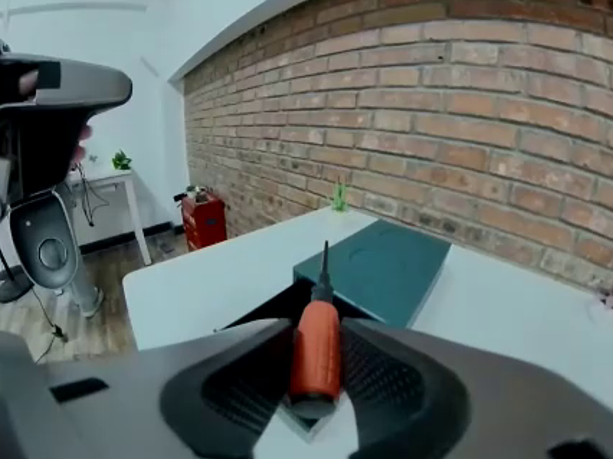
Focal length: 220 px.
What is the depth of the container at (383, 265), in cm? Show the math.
True size ≈ 14.5 cm
Edge pixels: (332, 247), (433, 289)
Size in the image = √((433 - 332)² + (289 - 247)²) = 109 px
Distance = focal length · true size / size in the image = 220 · 14.5 / 109 = 29.3 cm
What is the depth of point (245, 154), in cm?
102.2
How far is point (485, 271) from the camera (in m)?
0.373
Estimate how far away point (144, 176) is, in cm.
157.4
